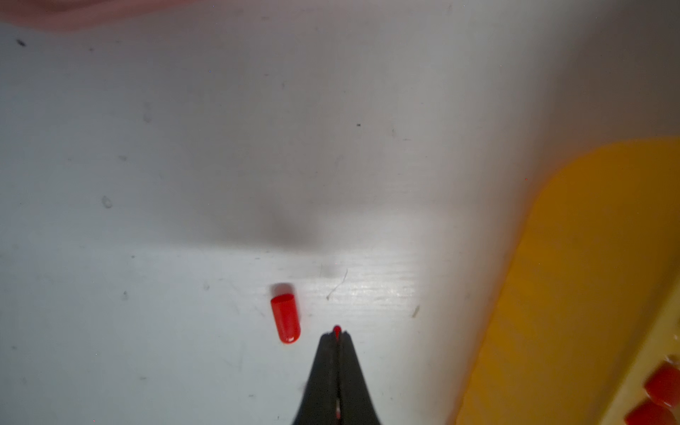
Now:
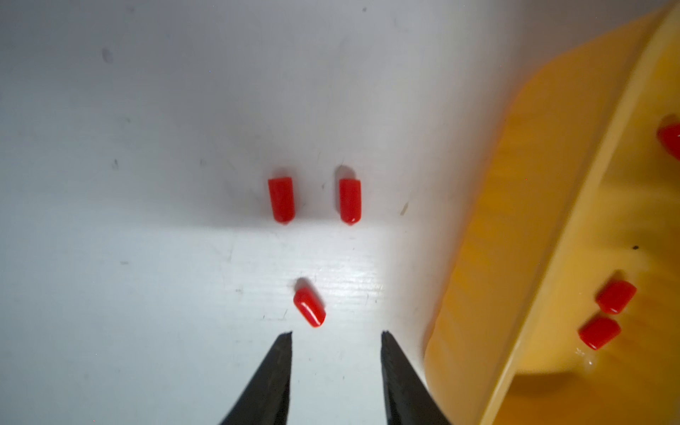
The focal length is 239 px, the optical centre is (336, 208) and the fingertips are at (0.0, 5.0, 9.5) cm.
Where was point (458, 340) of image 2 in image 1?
out of view
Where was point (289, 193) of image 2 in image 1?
[292, 311]
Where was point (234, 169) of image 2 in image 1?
[237, 289]
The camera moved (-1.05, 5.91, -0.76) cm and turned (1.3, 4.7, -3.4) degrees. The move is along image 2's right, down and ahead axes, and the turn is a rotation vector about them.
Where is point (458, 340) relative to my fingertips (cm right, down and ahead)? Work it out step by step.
In image 1: out of view, so can't triangulate
Estimated depth ~ 12.9 cm
Right of the camera ~ 6.6 cm
Down from the camera ~ 6.7 cm
From the fingertips = (right, down, depth) - fingertips = (6.6, 6.7, 12.9) - (0.0, 5.0, 9.5) = (6.6, 1.7, 3.4) cm
Between the fingers? no
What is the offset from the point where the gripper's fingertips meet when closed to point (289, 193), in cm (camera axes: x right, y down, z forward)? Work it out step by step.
In image 1: (292, 311)
Lens distortion: small
Corrected for the turn = (292, 311) rotated by (-1.3, -4.7, 3.4) degrees = (264, 316)
Parallax in y = 316 - 193 = 123 px
Pixels from centre = 316 - 208 = 108 px
Depth = (focal length * move down - pixels from centre * move ahead) / parallax = (239 * 5.91 - 108 * (-0.76)) / 123 = (1412.49 - (-82.08)) / 123 = 1494.57 / 123 = 12.2 cm
Right of the camera = (x - centre x) * depth / focal length = (289 - 336) * 12.2 / 239 = -2.4 cm
Down from the camera = (y - centre y) * depth / focal length = (193 - 208) * 12.2 / 239 = -0.8 cm
From the fingertips = (right, down, depth) - fingertips = (-2.4, -0.8, 12.2) - (0.0, 5.0, 9.5) = (-2.4, -5.8, 2.7) cm
Between the fingers? no
